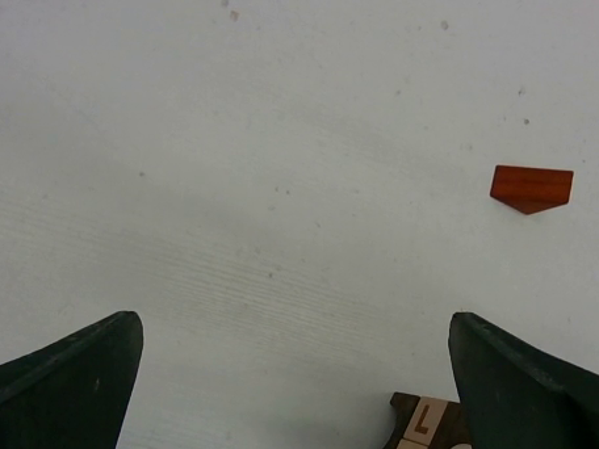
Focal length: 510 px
Which way must the reddish-brown block seen at (530, 191) move to reach the light tan block seen at (428, 414), left or right?
left
With respect to the picture, does the light tan block seen at (428, 414) head down or up to reach the reddish-brown block seen at (530, 191)?
up
